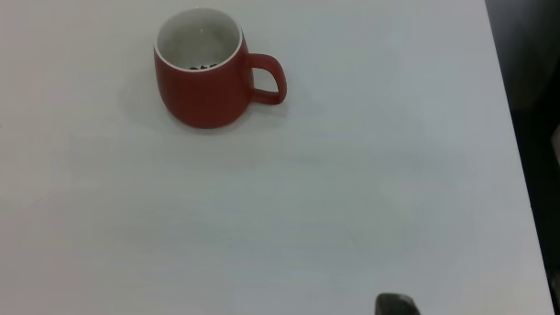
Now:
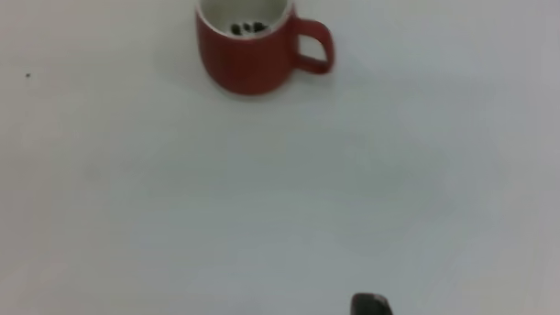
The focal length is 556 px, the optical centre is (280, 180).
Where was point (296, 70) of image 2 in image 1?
[252, 103]
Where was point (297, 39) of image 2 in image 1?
[250, 73]
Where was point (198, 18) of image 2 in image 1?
[157, 58]
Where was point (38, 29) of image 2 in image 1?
[9, 85]
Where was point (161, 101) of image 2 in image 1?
[127, 140]
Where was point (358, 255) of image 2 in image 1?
[323, 264]
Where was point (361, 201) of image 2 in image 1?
[322, 215]
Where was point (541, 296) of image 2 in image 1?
[497, 287]
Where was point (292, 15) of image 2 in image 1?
[243, 49]
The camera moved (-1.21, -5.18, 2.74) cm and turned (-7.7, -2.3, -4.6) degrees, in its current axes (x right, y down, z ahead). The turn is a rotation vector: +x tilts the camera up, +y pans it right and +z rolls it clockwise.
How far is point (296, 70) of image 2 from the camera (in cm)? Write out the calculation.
Same point in image 1: (252, 103)
Lens distortion: small
With the camera's turn undone = (252, 103) rotated by (7.7, 2.3, 4.6) degrees = (283, 24)
Shift in y = 24 - 70 = -46 px
Pixels from centre = 24 - 180 = -156 px
Depth = (focal length × move down - pixels from centre × move ahead) / shift = (556 × (-5.18) - (-156) × 2.74) / (-46) = (-2880.08 - (-427.44)) / (-46) = -2452.64 / (-46) = 53.3 cm
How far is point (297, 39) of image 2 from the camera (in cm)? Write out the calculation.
Same point in image 1: (250, 73)
Lens distortion: small
With the camera's turn undone = (250, 73) rotated by (7.7, 2.3, 4.6) degrees = (284, -8)
Shift in y = -8 - 39 = -47 px
Pixels from centre = -8 - 180 = -188 px
Depth = (focal length × move down - pixels from centre × move ahead) / shift = (556 × (-5.18) - (-188) × 2.74) / (-47) = (-2880.08 - (-515.12)) / (-47) = -2364.96 / (-47) = 50.3 cm
